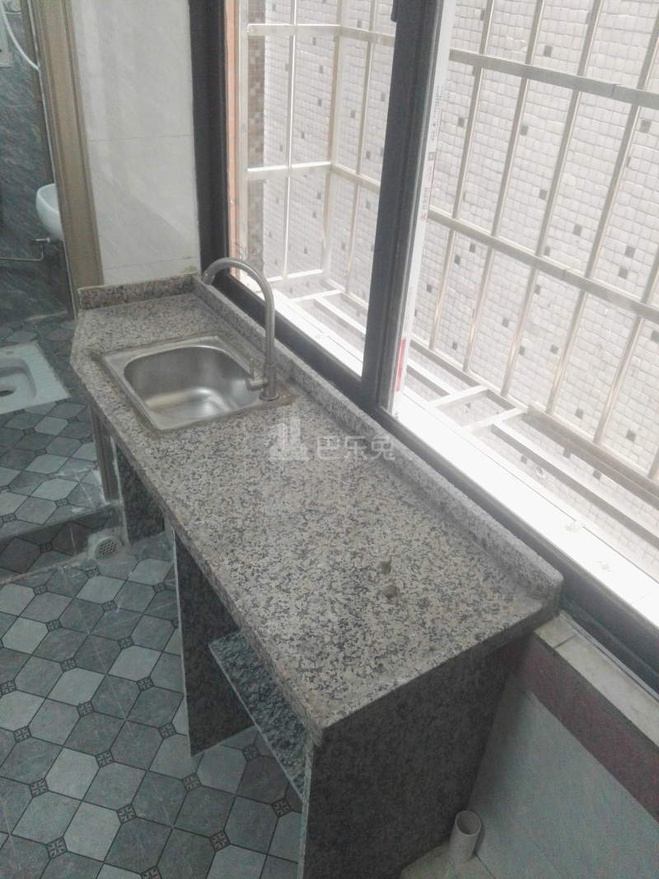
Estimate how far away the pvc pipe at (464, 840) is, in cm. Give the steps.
Edges: (471, 811), (457, 864)
Actual span ≈ 11.1 cm
Span in the image = √((471 - 457)² + (864 - 811)²) = 55 px
Focal length ≈ 710 px
Distance from the camera = focal length × actual span / span in the image = 710 × 11.1 / 55 = 143.3 cm
